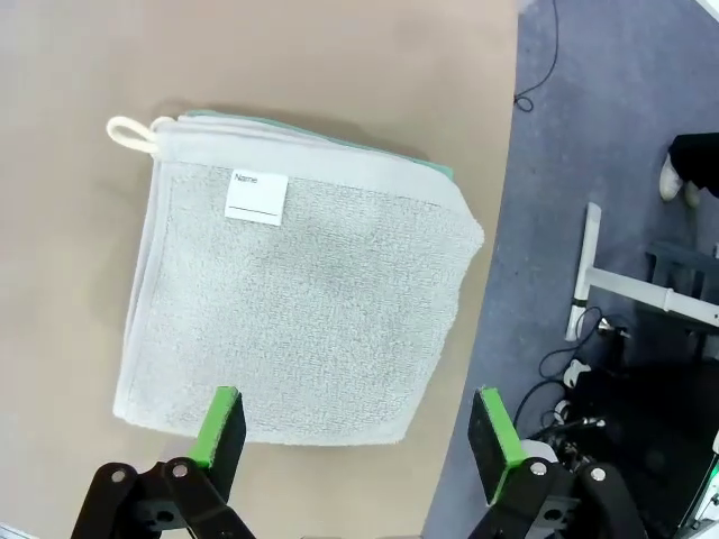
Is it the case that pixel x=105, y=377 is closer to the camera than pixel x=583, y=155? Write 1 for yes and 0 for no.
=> 1
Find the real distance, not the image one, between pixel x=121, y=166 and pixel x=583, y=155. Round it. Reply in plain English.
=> I get 144 cm.
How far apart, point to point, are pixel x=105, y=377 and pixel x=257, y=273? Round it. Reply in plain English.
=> Roughly 15 cm in a straight line.
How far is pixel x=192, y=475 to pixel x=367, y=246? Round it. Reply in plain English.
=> I'd say 17 cm.
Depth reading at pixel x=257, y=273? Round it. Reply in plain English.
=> 22 cm, roughly.
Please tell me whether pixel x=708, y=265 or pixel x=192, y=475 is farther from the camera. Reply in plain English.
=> Pixel x=708, y=265, by depth.
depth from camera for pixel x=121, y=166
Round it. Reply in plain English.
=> Depth: 22 cm.
